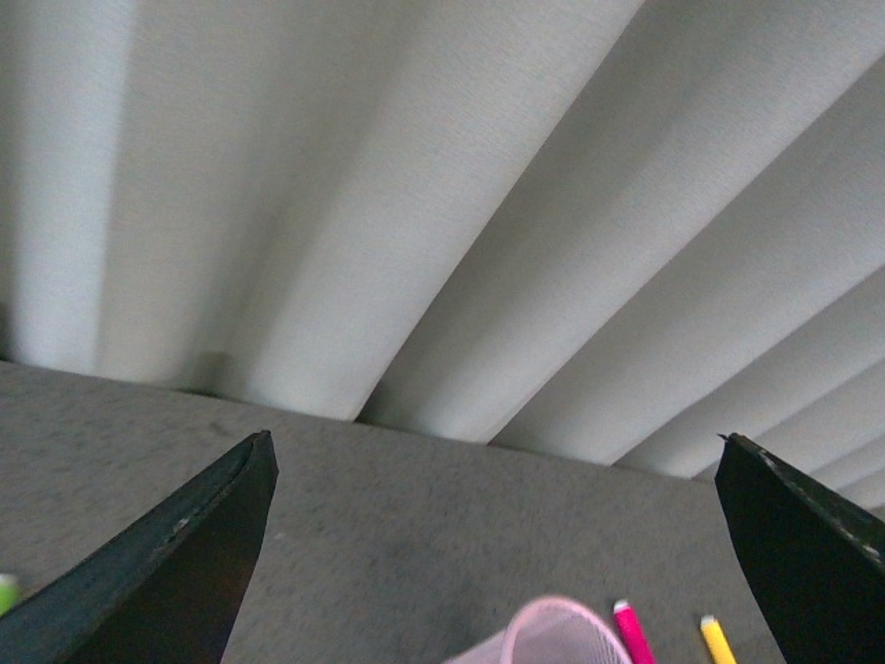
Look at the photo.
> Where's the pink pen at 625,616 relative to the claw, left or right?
right
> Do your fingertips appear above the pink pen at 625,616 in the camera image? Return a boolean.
true
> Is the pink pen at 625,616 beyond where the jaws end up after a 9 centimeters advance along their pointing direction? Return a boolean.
true
